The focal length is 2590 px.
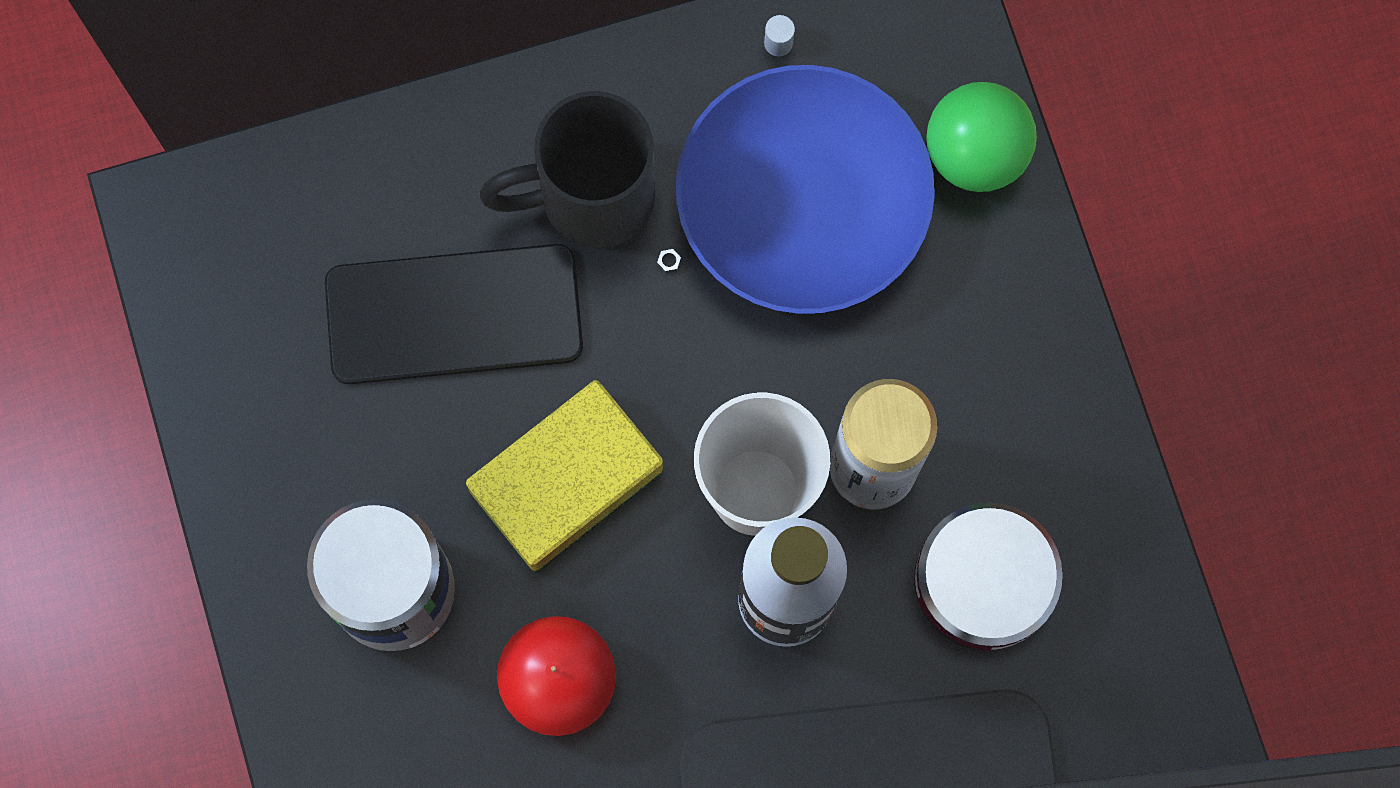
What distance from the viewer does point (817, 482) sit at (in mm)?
1476

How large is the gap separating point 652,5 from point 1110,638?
87.5 cm

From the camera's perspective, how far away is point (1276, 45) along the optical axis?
2.295 meters

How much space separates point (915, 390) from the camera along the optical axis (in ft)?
4.739

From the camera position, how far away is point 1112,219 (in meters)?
2.260

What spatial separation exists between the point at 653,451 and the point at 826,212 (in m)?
0.191

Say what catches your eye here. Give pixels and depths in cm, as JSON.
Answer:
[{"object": "nut", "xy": [672, 254], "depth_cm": 159.1}, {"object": "mug", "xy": [586, 166], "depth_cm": 160.4}]

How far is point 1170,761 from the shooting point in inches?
60.40

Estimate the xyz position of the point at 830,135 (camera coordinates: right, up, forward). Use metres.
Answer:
(0.081, 0.160, 1.607)

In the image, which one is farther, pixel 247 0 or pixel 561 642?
pixel 247 0

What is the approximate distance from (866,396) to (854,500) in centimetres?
12.2

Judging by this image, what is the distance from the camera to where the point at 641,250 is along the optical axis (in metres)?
1.597

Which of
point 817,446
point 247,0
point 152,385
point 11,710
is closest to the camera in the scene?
point 817,446

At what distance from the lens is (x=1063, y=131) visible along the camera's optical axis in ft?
7.470

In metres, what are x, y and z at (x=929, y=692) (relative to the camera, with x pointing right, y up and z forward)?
(0.137, -0.178, 1.542)

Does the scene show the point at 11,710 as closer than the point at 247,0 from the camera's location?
No

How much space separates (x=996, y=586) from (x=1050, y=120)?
0.848 metres

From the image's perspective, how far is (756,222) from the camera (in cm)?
159.7
